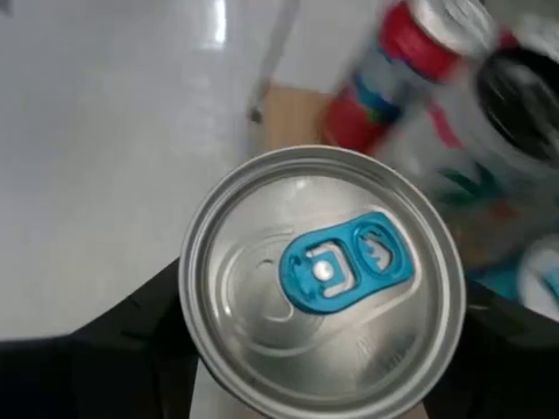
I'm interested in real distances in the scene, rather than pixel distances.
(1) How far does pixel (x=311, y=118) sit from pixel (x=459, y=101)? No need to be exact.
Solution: 18 centimetres
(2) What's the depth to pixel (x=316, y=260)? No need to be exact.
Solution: 7 centimetres
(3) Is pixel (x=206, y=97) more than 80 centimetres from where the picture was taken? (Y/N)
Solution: N
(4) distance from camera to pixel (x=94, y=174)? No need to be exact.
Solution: 29 centimetres
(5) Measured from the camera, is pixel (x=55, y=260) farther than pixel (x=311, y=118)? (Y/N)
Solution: N
